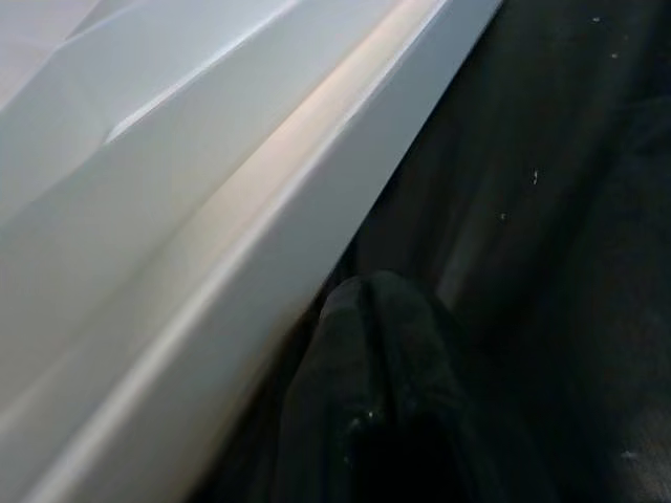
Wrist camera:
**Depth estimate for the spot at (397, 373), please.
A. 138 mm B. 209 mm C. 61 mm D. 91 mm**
C

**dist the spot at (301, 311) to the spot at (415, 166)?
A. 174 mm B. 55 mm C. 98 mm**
B

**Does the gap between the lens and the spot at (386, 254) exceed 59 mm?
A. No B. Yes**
B

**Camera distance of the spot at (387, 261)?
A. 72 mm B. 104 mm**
B

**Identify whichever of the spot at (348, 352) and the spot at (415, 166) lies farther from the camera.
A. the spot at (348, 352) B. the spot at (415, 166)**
B

